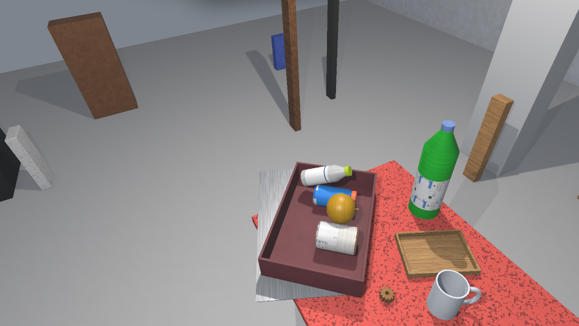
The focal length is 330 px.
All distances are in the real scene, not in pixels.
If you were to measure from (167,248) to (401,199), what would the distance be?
4.816ft

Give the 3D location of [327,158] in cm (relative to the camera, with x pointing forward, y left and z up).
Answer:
(251.1, -28.5, 3.2)

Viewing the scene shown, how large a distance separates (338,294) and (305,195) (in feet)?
1.134

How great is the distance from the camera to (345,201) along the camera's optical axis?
2.900ft

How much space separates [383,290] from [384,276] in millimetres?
53

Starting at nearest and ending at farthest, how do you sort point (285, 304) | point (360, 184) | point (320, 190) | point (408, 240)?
point (408, 240), point (320, 190), point (360, 184), point (285, 304)

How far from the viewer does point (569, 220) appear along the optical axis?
6.436 feet

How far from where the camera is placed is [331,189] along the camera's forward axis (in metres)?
1.011

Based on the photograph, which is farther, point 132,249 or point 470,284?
point 132,249

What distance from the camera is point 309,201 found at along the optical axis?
1.064 meters

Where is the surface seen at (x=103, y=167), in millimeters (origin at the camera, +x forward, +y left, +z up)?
(2584, 1444, -38)

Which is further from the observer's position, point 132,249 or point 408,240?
point 132,249

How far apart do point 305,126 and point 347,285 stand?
7.026ft

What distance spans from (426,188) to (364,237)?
21.9cm

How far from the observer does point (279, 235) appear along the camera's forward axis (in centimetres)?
97.1

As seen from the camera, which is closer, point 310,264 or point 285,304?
point 310,264

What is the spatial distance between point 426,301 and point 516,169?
1972 millimetres

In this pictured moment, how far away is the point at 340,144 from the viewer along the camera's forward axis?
103.66 inches

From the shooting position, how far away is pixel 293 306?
1.664 metres

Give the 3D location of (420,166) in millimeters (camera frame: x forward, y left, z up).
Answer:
(908, -356, -10)

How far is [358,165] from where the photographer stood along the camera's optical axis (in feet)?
7.992

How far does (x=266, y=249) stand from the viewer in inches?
34.33

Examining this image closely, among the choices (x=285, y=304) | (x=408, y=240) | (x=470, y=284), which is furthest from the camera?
(x=285, y=304)
